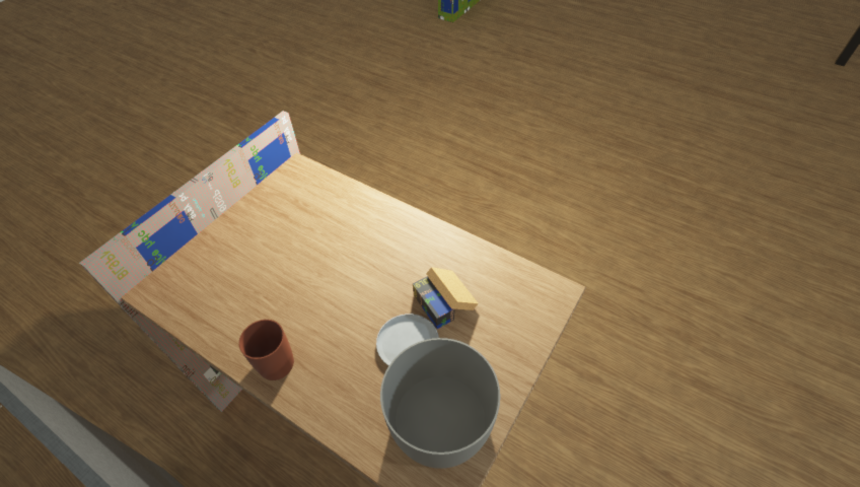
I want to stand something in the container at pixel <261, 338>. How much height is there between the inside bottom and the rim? 10.8 centimeters
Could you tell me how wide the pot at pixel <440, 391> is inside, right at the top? 20.5 centimeters
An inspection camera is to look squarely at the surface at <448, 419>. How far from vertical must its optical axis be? 0°
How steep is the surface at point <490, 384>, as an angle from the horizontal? 87°
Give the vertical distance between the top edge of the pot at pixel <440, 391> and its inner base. 13.7 centimeters
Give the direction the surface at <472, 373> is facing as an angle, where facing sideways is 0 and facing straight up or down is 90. 7°
